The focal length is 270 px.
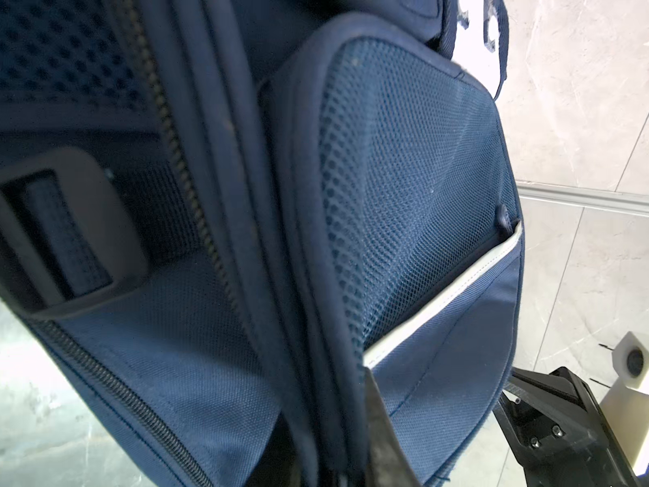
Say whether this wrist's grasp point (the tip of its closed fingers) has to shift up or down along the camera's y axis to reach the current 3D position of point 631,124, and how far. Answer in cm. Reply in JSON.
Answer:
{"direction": "up", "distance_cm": 25.0}

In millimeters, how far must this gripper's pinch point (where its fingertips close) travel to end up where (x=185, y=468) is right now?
68

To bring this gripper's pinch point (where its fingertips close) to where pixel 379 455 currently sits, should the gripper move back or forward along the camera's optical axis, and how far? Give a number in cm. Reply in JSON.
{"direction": "back", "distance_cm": 4.3}

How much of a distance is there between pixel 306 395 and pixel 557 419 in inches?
9.67

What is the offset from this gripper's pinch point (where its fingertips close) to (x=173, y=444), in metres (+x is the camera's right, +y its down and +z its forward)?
(-0.060, 0.023, 0.010)

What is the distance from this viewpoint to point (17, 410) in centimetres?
14.4

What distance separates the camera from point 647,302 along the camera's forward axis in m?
0.60

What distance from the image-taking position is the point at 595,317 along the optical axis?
649 millimetres

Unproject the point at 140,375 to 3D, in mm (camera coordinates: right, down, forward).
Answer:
(-66, 44, 101)

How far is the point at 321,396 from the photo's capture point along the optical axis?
6.6cm

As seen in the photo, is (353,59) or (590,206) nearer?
(353,59)

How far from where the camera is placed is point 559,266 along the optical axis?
717 mm

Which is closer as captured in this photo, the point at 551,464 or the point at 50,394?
the point at 50,394

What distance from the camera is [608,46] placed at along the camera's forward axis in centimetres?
37.2

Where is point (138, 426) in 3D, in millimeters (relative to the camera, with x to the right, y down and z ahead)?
(-67, 62, 103)

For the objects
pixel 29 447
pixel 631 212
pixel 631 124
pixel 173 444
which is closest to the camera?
pixel 173 444

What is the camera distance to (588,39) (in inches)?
14.68

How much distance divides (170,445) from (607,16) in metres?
0.61

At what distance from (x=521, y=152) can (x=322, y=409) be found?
81.3 centimetres

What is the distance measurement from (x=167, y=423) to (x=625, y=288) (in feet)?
3.09

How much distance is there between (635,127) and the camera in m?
0.47

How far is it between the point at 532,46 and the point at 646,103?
217 millimetres

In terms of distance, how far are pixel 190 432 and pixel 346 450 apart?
7.6 cm

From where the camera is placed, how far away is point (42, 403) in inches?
5.93

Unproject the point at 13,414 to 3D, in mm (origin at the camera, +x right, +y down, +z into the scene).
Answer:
(-156, 80, 144)

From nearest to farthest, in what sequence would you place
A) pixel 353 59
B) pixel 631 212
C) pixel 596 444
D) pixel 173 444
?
1. pixel 353 59
2. pixel 173 444
3. pixel 596 444
4. pixel 631 212

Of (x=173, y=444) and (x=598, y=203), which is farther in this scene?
(x=598, y=203)
